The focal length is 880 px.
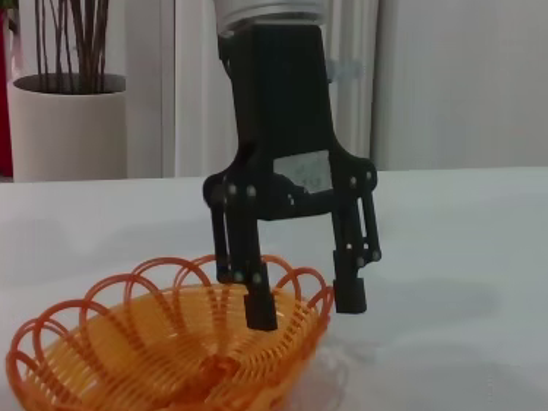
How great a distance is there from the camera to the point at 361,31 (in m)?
1.732

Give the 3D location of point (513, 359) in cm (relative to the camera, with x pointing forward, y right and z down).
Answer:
(48.1, 13.1, 8.4)

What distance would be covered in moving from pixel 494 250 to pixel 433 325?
145 millimetres

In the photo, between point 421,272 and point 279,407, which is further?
point 421,272

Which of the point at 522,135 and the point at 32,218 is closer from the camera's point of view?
the point at 32,218

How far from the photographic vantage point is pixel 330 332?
0.507 meters

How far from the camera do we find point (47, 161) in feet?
7.527

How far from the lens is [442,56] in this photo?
4.421 ft

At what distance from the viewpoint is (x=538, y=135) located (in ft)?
3.269

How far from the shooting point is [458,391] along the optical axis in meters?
0.446

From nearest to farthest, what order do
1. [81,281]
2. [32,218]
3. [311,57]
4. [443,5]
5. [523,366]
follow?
[311,57] < [523,366] < [81,281] < [32,218] < [443,5]

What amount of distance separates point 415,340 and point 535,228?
237 mm

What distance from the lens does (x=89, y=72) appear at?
2.288 m

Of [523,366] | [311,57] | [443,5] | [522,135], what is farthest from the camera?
[443,5]

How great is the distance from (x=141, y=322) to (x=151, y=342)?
1.2cm

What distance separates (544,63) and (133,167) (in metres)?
1.427

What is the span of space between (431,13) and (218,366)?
3.449ft

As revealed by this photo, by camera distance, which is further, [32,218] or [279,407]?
[32,218]

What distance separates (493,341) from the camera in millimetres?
500

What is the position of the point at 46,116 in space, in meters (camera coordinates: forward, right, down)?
(2.244, -0.571, -0.224)

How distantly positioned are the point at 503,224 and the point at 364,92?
1.089 m

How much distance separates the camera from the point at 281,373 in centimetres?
38.2

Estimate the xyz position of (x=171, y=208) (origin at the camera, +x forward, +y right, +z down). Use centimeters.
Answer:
(72.2, -8.3, 0.2)
